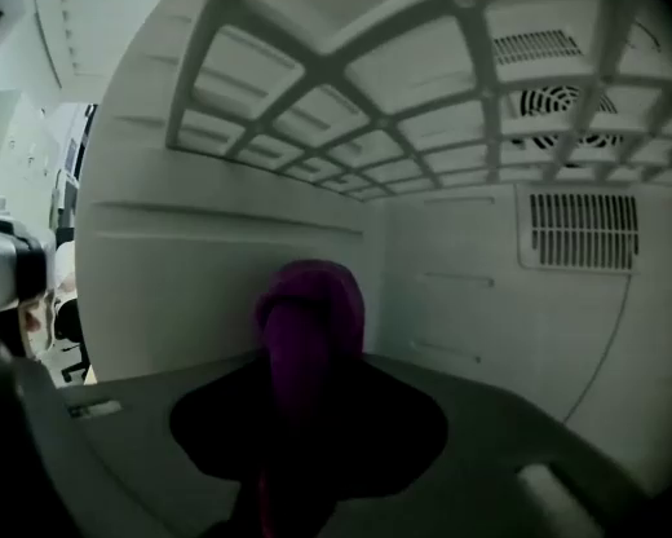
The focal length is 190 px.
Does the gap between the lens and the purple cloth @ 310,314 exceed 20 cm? no
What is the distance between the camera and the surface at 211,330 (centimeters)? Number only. 8.3
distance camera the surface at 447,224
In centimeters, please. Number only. 14.1
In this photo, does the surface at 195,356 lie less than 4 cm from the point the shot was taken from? no
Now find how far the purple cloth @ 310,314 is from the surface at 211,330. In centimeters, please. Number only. 5.2
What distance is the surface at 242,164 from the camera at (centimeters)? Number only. 8.7
